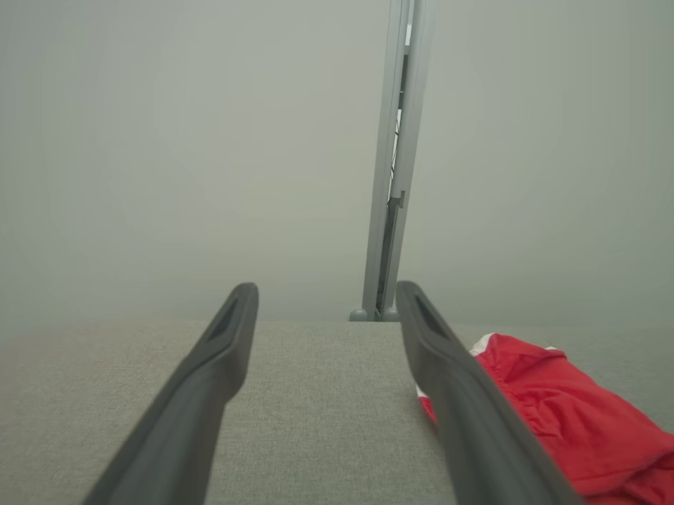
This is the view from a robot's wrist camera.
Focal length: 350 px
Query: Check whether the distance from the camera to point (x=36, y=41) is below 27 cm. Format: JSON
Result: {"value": false}
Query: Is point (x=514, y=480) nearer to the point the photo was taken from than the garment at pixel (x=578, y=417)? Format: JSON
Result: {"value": true}
